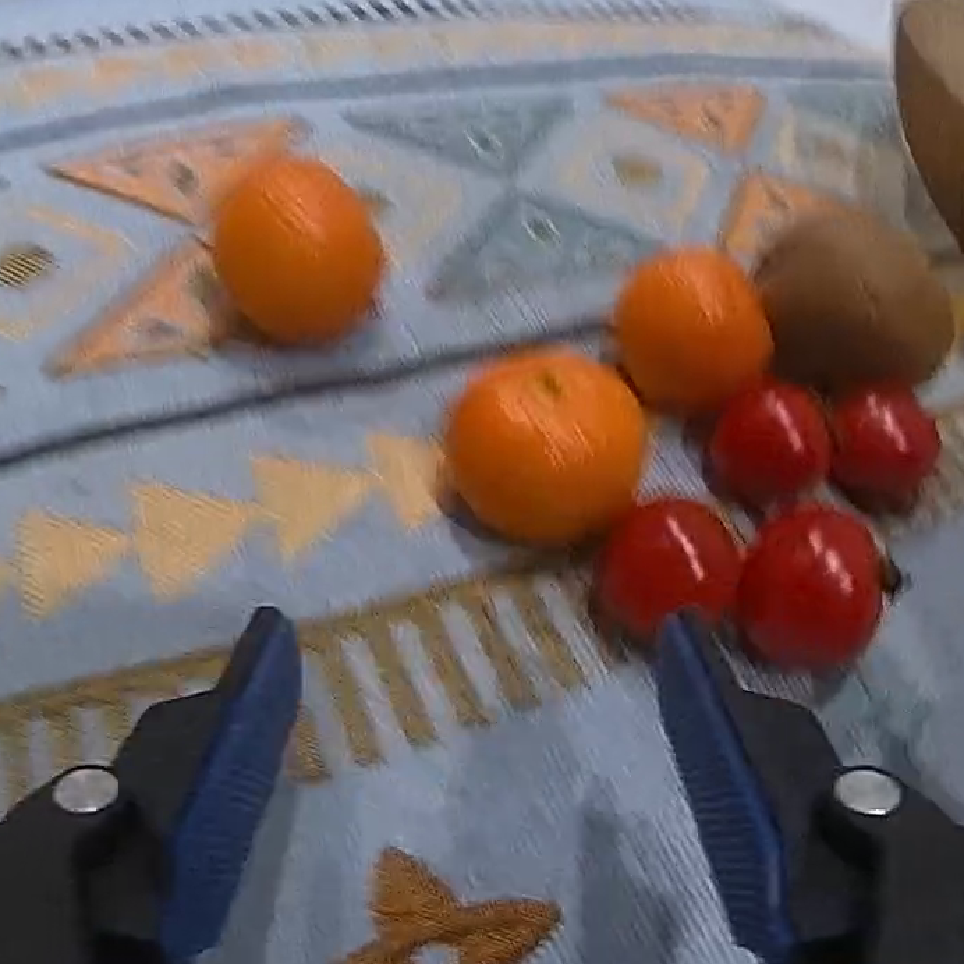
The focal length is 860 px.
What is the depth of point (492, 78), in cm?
31.0
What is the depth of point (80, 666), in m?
0.14
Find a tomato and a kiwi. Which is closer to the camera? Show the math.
Tomato: at (672, 555), depth ≈ 15.9 cm
Kiwi: at (858, 304), depth ≈ 19.9 cm
Depths: 15.9 < 19.9
Answer: tomato
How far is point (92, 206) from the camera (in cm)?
22.8
